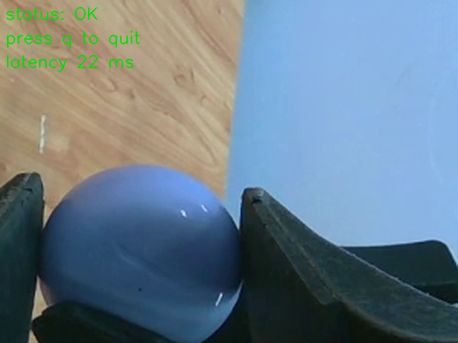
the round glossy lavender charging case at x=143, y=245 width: 4.6 cm.
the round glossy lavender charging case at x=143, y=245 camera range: 13.3 cm.
